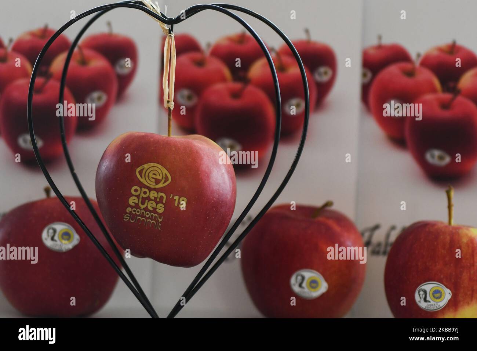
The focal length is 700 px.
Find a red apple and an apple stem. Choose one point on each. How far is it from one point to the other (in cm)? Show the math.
Red apple: pixel (166, 195), depth ≈ 32.6 cm
Apple stem: pixel (450, 204), depth ≈ 45.7 cm
Gap in the image plane ≈ 17.1 cm
Depth gap = 45.7 − 32.6 = 13.1 cm
Total distance = √(gap in the image plane² + depth gap²) = √(17.1² + 13.1²) = 21.5 cm
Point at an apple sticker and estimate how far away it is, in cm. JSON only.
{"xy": [59, 236], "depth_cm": 46.2}
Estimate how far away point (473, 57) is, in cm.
51.7
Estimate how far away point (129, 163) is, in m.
0.328
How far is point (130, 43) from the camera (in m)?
0.520
